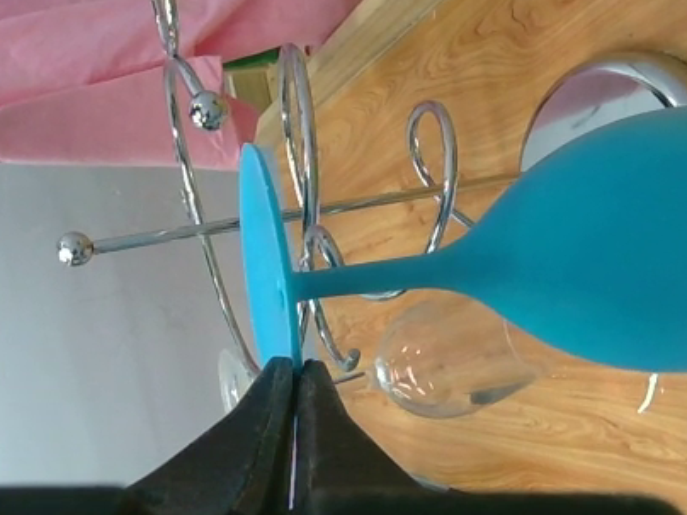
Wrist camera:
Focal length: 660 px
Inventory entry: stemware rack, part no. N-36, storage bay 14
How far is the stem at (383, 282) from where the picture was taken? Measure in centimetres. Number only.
15.0
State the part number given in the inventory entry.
The part number is N-36.
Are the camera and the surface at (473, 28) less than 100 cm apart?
Yes
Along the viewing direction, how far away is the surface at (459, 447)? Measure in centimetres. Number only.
60.9
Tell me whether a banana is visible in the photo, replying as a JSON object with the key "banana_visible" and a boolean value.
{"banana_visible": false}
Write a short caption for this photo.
Gripper holding a blue wine glass by a metal rack
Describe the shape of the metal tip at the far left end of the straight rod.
Round, like a small ball
